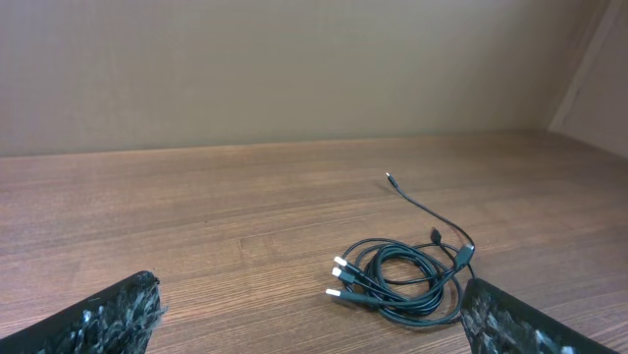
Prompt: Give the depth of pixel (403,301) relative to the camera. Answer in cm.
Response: 30.7 centimetres.

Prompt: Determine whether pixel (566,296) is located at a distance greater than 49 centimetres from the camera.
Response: No.

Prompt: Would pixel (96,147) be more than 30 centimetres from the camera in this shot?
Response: Yes.

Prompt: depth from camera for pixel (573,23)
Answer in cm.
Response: 79.1 centimetres.

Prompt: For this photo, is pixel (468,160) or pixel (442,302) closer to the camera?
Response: Pixel (442,302).

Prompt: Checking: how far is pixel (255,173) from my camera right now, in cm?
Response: 52.5 centimetres.

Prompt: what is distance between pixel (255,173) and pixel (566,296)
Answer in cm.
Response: 43.8 centimetres.

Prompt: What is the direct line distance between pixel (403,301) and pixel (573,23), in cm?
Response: 90.0 centimetres.

